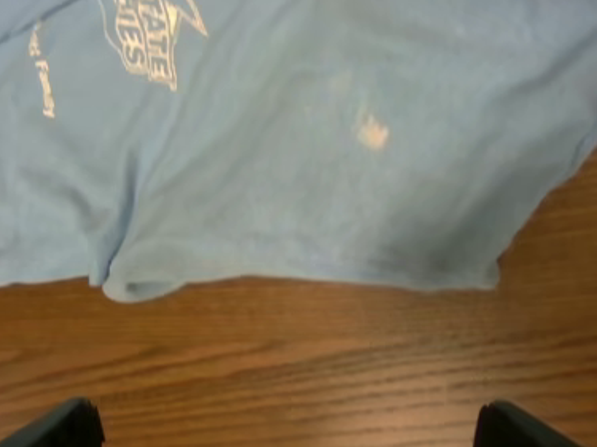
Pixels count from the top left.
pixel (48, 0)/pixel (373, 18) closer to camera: pixel (373, 18)
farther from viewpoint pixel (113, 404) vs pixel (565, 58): pixel (113, 404)
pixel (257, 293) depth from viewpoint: 287 millimeters
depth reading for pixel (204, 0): 267 millimeters
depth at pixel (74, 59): 294 millimeters
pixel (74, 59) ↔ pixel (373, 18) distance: 171 millimeters
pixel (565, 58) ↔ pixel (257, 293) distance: 187 millimeters
